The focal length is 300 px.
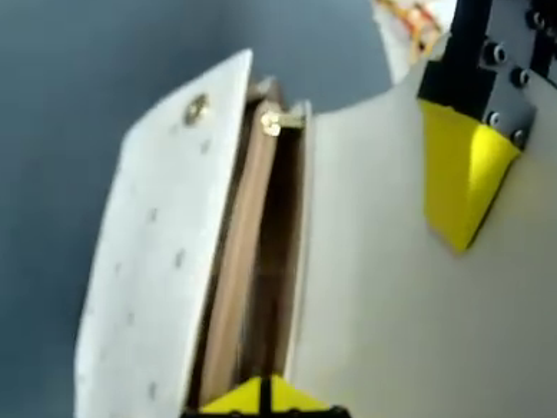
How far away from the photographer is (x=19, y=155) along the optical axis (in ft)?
0.539

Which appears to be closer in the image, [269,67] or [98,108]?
[98,108]

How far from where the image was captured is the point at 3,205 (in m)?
0.152

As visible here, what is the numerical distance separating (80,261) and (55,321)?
0.047 meters

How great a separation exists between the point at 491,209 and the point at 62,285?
0.777 ft

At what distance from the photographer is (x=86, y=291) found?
0.582ft

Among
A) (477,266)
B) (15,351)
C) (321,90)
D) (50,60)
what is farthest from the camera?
(321,90)

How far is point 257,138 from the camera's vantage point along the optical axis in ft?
0.411

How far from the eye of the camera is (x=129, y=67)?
9.08 inches

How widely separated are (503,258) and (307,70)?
0.355 meters

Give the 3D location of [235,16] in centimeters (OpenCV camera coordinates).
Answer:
(-4.8, -24.0, 31.9)

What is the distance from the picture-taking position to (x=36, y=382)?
0.444ft

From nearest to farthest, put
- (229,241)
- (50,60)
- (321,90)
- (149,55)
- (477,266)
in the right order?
1. (477,266)
2. (229,241)
3. (50,60)
4. (149,55)
5. (321,90)

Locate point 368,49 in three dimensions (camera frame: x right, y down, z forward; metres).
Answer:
(0.164, -0.299, 0.490)

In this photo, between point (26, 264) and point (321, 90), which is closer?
point (26, 264)

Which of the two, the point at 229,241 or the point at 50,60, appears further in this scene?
the point at 50,60

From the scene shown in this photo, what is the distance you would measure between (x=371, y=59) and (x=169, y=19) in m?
0.358

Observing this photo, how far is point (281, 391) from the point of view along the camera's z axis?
0.290 feet

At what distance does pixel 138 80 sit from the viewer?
0.766 ft

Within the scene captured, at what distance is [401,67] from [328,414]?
108.17 inches

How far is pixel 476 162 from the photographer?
67 mm

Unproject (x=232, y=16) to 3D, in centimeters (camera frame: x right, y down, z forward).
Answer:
(-5.1, -23.8, 31.6)
